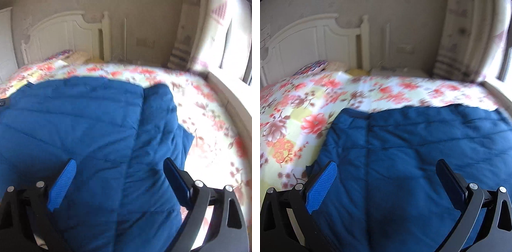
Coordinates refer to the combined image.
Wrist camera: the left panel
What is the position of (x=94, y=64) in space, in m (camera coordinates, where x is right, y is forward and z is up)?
(-0.144, 0.502, 0.291)

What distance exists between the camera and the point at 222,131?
223 millimetres

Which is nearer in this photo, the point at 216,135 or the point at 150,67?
the point at 216,135

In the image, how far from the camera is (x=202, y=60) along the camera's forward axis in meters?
0.400

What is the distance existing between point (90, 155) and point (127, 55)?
122.4 centimetres

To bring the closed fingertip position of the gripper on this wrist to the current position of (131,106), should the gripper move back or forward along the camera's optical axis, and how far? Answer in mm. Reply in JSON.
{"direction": "forward", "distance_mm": 57}

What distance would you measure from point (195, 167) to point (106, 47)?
1.273m

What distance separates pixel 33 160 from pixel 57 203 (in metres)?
0.087

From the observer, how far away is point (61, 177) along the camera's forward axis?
0.077 m

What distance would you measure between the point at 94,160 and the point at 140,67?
48.2 cm

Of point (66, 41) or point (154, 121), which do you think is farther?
point (66, 41)

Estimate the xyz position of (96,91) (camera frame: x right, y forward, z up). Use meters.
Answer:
(-0.054, 0.212, 0.064)

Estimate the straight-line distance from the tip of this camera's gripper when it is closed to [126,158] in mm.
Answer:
7

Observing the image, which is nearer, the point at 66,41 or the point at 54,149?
the point at 54,149

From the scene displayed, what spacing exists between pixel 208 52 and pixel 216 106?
27.6 cm

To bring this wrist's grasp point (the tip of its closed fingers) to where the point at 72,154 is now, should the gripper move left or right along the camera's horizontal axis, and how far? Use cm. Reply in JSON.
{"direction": "left", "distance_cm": 5.8}

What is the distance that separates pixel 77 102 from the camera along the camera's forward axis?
18.5 centimetres

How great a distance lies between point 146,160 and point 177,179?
5.0cm

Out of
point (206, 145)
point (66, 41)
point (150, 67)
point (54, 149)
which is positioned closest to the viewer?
point (54, 149)

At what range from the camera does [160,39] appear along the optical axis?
0.900 m

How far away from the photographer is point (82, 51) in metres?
1.089

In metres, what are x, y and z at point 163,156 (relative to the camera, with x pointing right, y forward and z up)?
(0.044, 0.133, -0.036)

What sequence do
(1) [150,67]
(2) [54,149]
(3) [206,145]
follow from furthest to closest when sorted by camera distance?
(1) [150,67] > (3) [206,145] > (2) [54,149]

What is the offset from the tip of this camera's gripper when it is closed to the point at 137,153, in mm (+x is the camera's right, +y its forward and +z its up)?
(19, 6, 7)

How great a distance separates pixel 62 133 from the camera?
0.145 meters

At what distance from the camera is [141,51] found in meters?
1.030

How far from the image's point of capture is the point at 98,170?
0.390ft
